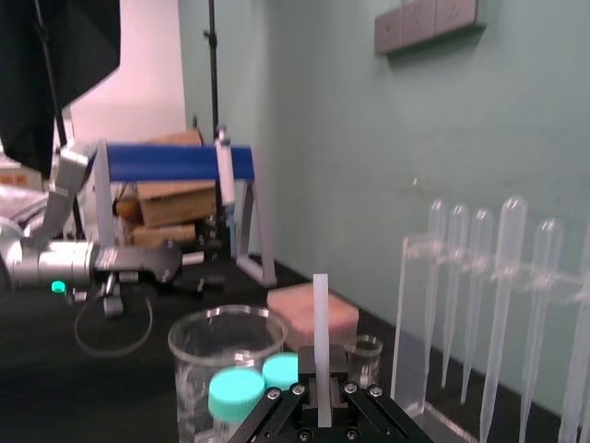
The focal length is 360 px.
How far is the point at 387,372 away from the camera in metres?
0.445

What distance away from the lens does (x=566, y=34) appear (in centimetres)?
55.5

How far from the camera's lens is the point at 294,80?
1.259 m

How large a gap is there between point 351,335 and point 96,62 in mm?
1205

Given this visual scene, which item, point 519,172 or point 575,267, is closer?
point 575,267

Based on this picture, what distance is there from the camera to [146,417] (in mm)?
361

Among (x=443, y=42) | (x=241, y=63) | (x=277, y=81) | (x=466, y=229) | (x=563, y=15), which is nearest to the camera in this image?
(x=466, y=229)

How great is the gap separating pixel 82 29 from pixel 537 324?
1.426 m

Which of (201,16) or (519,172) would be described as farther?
(201,16)

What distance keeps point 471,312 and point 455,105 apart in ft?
1.898

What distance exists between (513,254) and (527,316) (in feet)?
1.648

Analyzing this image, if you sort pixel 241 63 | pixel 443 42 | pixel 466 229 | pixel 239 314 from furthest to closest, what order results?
pixel 241 63, pixel 443 42, pixel 239 314, pixel 466 229

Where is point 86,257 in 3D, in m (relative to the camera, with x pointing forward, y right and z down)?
(0.408, -0.240, 0.033)

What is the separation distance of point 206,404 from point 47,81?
49.81 inches

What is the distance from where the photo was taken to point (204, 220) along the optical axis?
194.8 centimetres

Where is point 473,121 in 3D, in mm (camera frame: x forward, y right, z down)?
(703, 340, -207)

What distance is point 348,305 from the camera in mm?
508

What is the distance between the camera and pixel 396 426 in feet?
0.423

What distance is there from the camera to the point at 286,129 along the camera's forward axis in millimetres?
1352

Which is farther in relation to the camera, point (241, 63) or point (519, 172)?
point (241, 63)

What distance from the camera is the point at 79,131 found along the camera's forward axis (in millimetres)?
2264

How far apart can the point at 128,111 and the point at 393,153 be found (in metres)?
2.090

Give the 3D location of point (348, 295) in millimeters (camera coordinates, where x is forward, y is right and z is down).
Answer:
(1131, 154, 213)
